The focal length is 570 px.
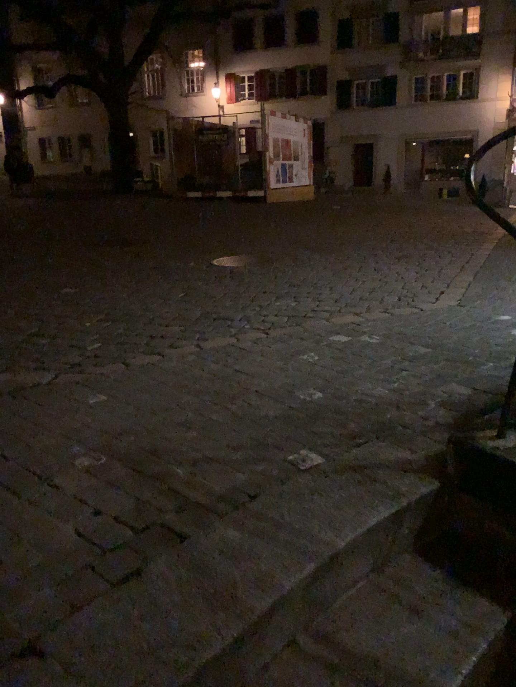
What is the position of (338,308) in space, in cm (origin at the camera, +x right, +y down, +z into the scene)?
(53, -18, 370)

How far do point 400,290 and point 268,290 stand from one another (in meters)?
0.98

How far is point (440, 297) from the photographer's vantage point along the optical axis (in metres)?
3.76

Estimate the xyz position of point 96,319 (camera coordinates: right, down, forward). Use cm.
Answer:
(-106, -11, 379)

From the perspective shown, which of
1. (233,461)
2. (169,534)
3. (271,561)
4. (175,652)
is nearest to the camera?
(175,652)

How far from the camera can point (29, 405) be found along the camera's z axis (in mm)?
2387

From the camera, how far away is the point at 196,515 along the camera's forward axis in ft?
5.02

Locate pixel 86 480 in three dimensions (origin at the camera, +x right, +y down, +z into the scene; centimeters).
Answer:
(-52, 44, 173)

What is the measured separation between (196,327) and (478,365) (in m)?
1.67

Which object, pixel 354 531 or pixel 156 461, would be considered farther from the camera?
pixel 156 461

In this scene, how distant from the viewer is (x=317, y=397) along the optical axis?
231 centimetres

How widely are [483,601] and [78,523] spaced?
1.07 metres

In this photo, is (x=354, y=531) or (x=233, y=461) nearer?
(x=354, y=531)

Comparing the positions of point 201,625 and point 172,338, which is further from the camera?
point 172,338

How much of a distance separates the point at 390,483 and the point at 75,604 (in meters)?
0.91

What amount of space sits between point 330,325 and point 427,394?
117 cm

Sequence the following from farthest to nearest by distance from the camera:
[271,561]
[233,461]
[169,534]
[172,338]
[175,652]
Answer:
[172,338], [233,461], [169,534], [271,561], [175,652]

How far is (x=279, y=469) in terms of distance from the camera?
5.79 feet

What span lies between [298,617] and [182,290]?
3.41 metres

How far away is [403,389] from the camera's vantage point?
2318 mm

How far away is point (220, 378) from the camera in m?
2.58

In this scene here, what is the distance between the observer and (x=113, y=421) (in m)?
2.16

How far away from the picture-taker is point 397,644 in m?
1.31
